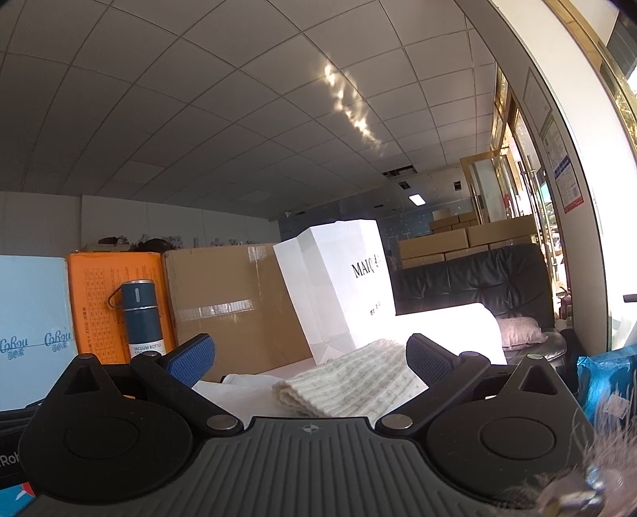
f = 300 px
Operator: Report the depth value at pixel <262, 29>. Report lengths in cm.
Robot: 152.2 cm.
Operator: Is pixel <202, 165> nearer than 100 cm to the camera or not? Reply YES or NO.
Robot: NO.
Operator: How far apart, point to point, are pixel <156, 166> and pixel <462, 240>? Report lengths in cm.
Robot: 330.5 cm.
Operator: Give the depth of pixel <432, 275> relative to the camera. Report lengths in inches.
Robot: 67.5 in.
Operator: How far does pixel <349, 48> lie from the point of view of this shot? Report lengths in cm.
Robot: 183.6 cm.
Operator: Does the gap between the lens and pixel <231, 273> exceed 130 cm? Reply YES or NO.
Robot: NO.
